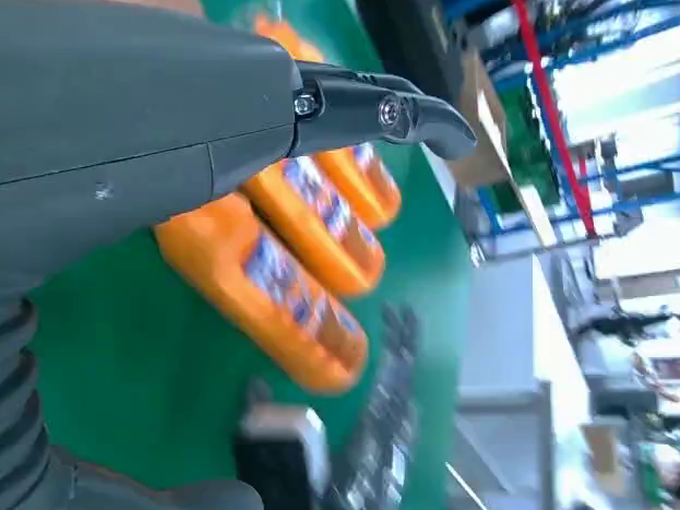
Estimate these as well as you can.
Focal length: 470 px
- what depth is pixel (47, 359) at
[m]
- Around 0.291m.
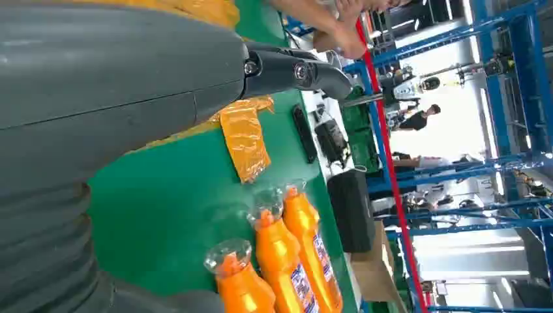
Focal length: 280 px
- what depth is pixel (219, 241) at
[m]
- Around 0.408m.
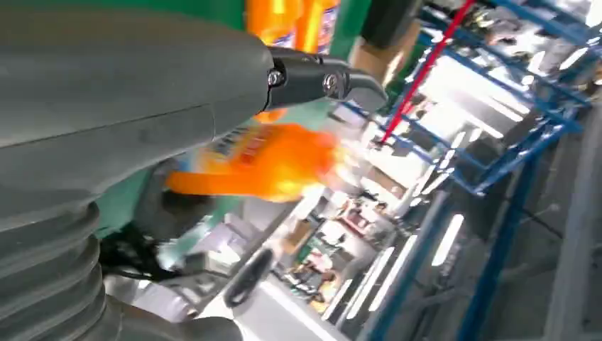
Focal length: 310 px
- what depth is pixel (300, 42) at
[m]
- Around 0.512m.
